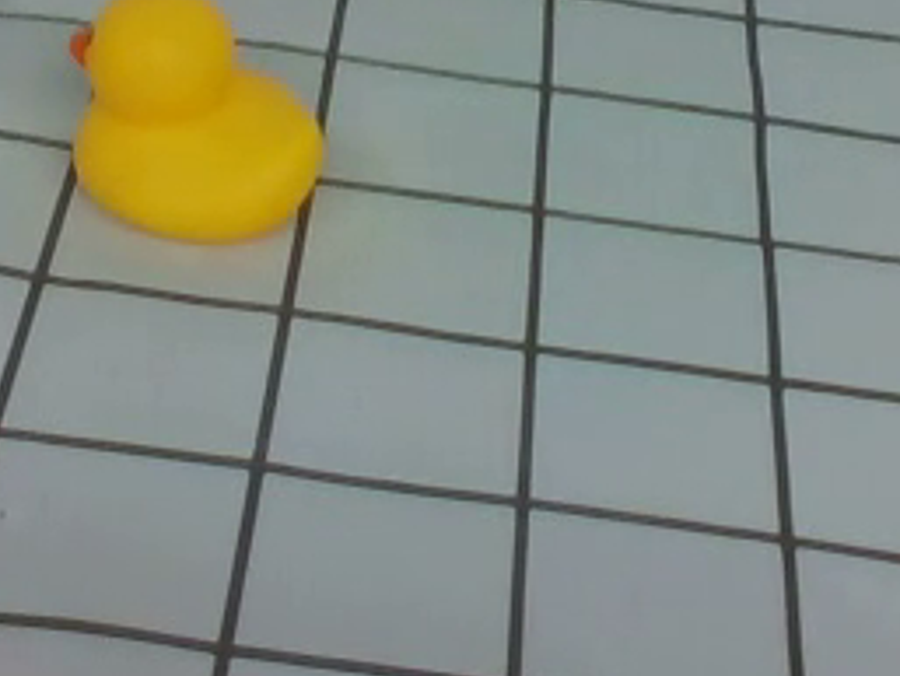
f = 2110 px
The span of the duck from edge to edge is 2.1 inches.
